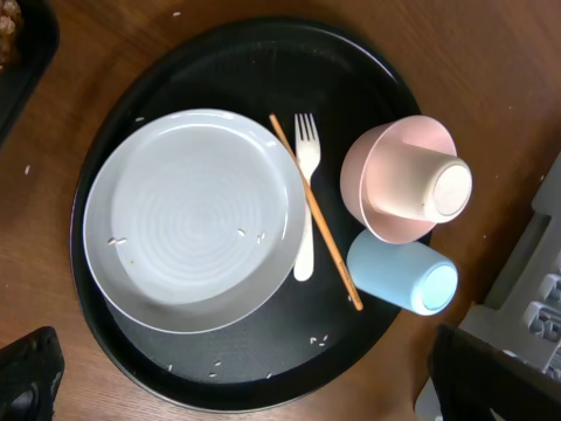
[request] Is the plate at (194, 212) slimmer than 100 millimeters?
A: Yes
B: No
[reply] B
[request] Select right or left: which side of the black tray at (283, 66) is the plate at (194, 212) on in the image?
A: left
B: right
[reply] A
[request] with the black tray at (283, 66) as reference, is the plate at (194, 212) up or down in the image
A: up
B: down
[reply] B
